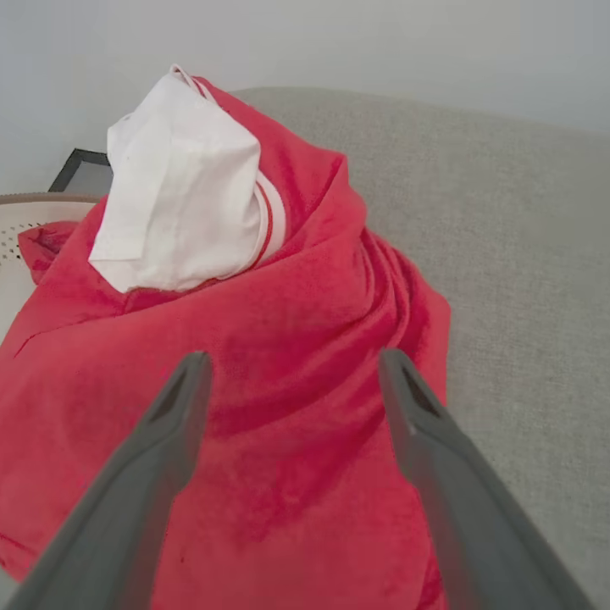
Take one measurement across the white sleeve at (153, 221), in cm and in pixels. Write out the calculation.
Physical size ≈ 11.2 cm
Opposite edges: (101, 274), (246, 129)
Size in pixels = √((246 − 101)² + (274 − 129)²) = 205 px
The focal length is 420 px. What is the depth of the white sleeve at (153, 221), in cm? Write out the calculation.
Distance = focal length × physical size / size in pixels = 420 × 11.2 / 205 = 22.9 cm
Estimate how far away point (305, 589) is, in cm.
19.1
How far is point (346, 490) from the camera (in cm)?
19.8
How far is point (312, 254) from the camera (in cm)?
20.3
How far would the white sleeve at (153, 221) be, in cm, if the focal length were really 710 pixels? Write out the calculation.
Distance = focal length × physical size / size in pixels = 710 × 11.2 / 205 = 38.8 cm
